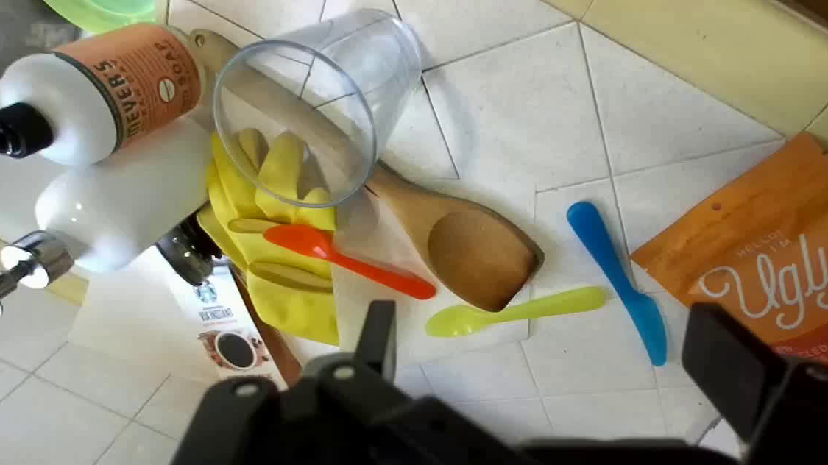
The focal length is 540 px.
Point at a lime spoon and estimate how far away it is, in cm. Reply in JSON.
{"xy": [522, 308], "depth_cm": 46.3}
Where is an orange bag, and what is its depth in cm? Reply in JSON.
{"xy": [794, 273], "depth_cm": 36.9}
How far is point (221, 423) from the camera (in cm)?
9.8
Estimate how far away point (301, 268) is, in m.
0.46
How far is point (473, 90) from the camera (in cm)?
37.2
